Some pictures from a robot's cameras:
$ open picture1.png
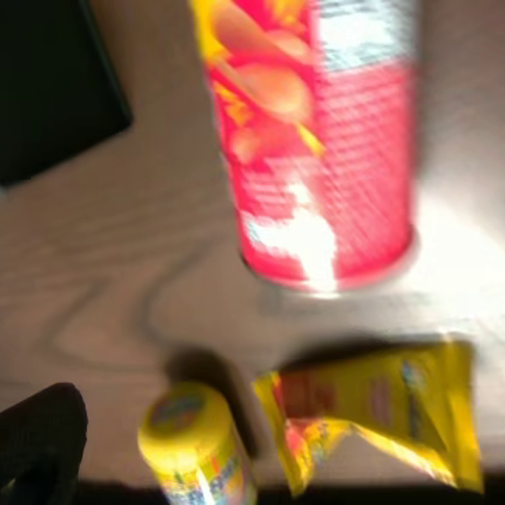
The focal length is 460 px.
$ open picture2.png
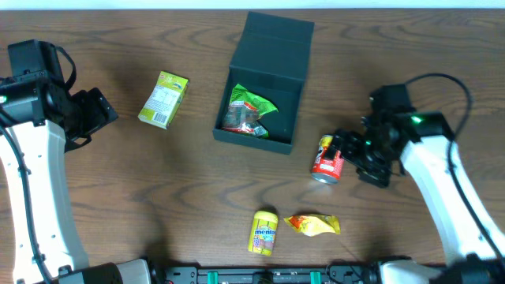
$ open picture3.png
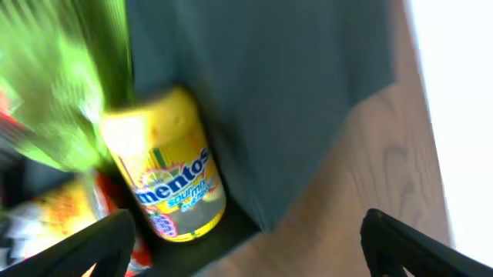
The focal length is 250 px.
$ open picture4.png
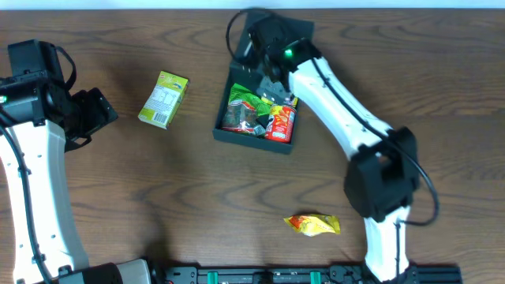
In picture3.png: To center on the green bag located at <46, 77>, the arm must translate left.
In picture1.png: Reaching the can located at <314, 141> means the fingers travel 0.5 cm right, 4.7 cm up and 5.3 cm forward.
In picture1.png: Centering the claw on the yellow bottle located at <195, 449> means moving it 5.8 cm left and 13.8 cm down.
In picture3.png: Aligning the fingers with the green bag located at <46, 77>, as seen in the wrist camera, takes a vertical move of 4.7 cm up.
